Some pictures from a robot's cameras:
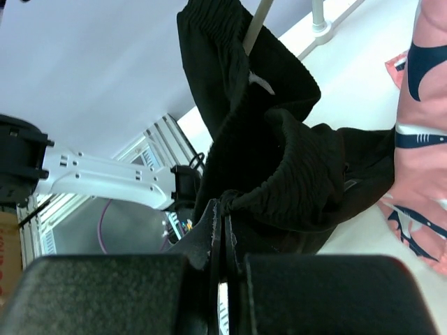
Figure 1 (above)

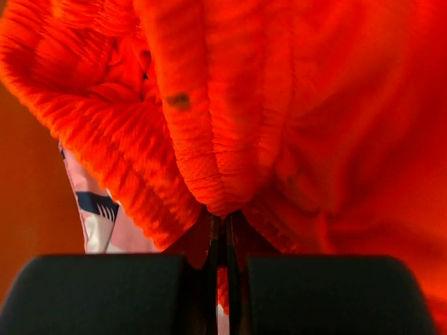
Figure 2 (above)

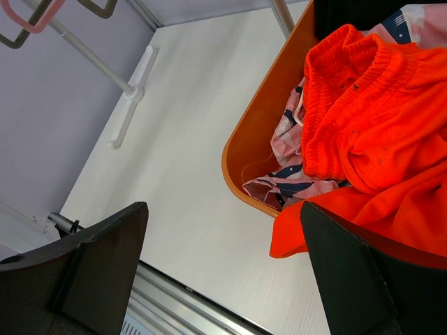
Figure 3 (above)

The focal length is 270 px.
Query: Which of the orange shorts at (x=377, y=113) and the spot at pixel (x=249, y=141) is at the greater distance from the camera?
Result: The spot at pixel (x=249, y=141)
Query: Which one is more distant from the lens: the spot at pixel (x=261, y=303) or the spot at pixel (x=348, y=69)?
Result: The spot at pixel (x=261, y=303)
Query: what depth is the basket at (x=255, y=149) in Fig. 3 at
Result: 414 mm
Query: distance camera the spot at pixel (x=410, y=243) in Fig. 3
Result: 231 mm
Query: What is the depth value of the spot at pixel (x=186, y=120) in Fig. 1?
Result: 729 mm
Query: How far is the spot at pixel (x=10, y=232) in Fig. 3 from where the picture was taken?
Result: 445 mm
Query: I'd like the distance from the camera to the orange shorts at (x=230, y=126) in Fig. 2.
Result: 103 mm
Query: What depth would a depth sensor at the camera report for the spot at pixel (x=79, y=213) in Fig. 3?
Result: 760 mm
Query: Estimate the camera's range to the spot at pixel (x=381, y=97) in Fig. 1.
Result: 541 mm
